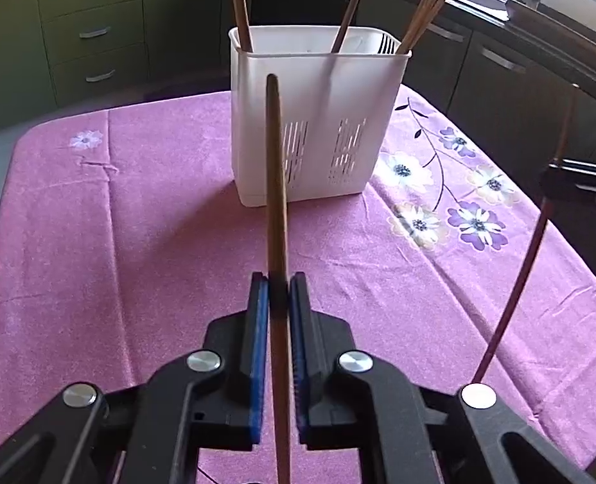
### Which would the camera see as farther away: the white slotted utensil basket located at column 320, row 118 or the light wooden chopstick located at column 276, row 179?
1. the white slotted utensil basket
2. the light wooden chopstick
1

### I'd like the distance from the camera to the point at column 539, row 281.
1. 35.2 centimeters
2. 67.8 centimeters
3. 18.3 centimeters
1

### distance camera the pink flowered cloth located at column 127, row 230
1. 33.6 centimeters
2. 19.9 centimeters
3. 95.3 centimeters
4. 56.5 centimeters
1

